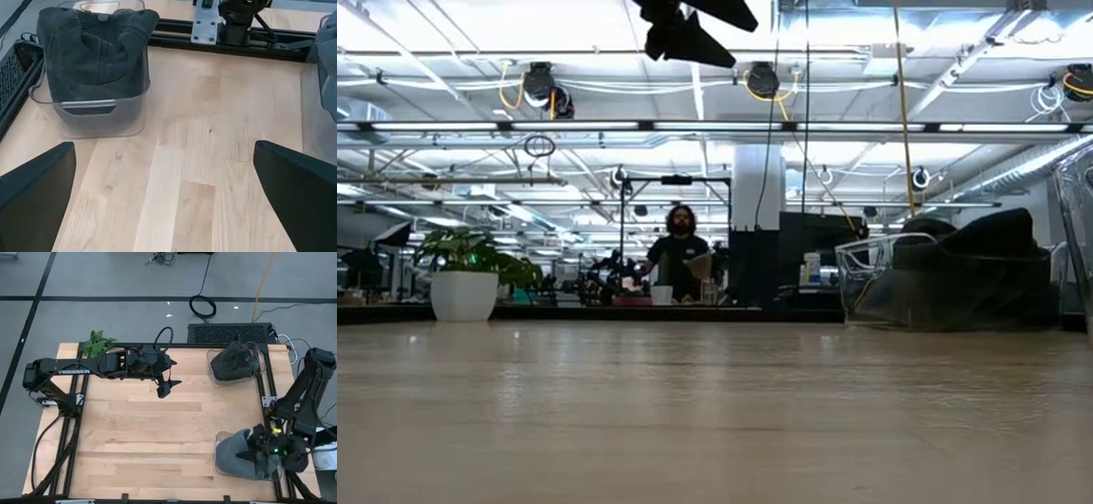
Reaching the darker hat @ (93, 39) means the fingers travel eight centimetres to the left, zero centimetres up and thirty-three centimetres forward.
